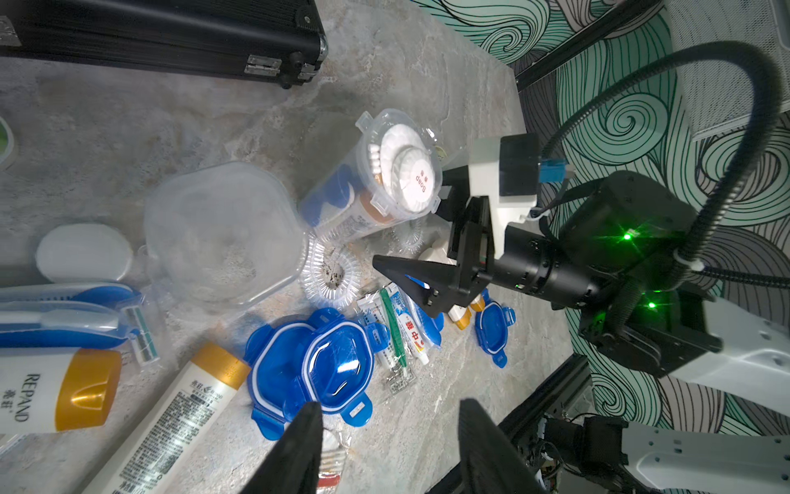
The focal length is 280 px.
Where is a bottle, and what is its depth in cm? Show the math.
Pixel: (141, 469)
Opposite edges: (147, 414), (191, 450)
Size in pixels = √((191 − 147)² + (450 − 414)²) = 57 px
Real size ≈ 3.9 cm
Distance from the camera = focal length × real size / size in pixels = 280 × 3.9 / 57 = 19.2 cm
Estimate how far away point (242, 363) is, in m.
0.229
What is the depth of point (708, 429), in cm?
57.9
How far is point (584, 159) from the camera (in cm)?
70.1
